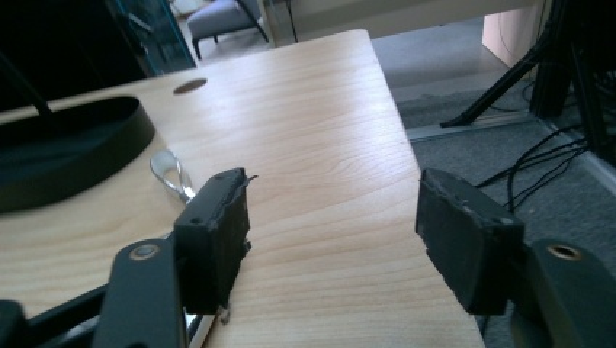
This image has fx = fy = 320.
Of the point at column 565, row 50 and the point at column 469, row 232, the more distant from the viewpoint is the point at column 565, row 50.
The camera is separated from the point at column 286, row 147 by 9.9 in.
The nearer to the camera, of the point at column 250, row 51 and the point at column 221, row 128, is the point at column 221, row 128.
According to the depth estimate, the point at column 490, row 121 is 50.8 in from the camera.
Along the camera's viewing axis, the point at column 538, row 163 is 42.0 in out.
